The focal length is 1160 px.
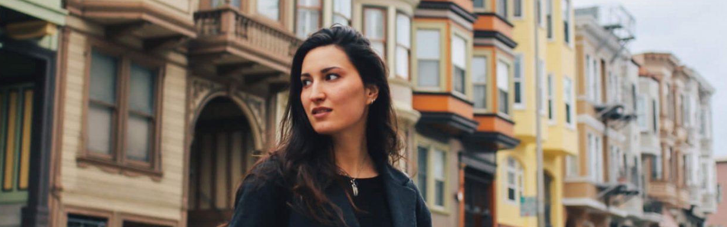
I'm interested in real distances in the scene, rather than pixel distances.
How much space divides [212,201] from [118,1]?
21.8 feet

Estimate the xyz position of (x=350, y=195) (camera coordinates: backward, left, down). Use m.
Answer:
(-3.25, 0.04, 0.23)

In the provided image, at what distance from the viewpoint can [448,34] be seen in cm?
2991

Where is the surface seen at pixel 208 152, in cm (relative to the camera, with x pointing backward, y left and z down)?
(-2399, 321, 81)

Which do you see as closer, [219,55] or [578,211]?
[219,55]

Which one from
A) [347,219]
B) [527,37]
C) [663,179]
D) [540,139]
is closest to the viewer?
[347,219]

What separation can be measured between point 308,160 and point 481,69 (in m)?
29.9

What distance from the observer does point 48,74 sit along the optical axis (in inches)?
692

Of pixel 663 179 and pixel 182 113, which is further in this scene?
pixel 663 179

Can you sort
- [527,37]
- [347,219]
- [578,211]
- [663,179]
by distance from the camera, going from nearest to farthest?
[347,219]
[527,37]
[578,211]
[663,179]

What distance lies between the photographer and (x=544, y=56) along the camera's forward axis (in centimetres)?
3961

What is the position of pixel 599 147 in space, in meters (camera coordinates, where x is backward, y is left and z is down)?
(-45.44, -9.28, 1.35)

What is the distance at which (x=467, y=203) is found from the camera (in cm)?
3320

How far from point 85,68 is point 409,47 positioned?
38.4ft

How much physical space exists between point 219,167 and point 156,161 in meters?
4.02

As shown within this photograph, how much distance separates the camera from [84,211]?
18.1 m

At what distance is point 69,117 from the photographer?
59.0ft

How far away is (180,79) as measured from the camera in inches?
811

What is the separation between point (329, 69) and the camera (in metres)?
3.32

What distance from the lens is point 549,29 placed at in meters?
40.0

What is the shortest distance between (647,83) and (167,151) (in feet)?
131

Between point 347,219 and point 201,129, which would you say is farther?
point 201,129

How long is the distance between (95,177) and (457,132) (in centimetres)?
1463
